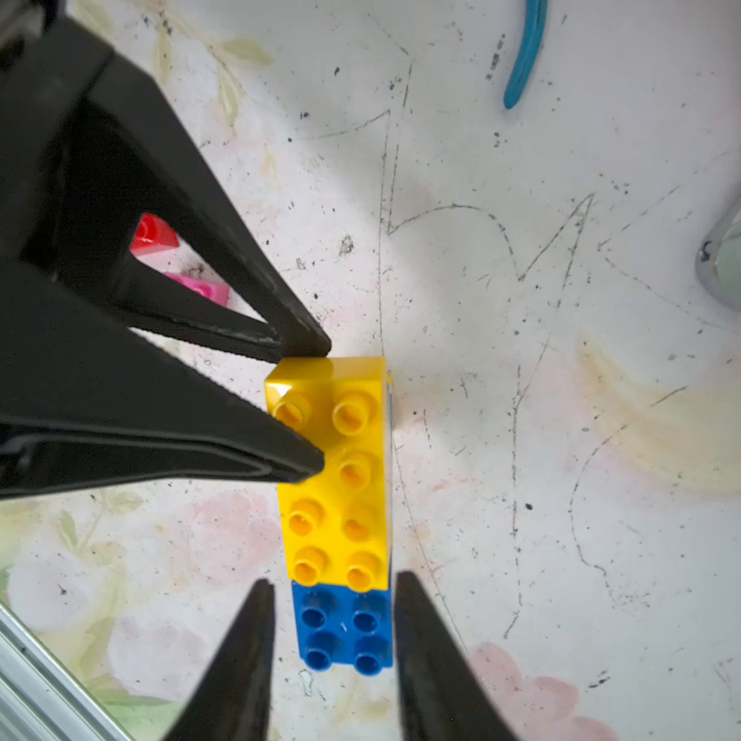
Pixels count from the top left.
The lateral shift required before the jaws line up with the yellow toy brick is 2mm left.
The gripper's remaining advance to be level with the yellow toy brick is 33mm.
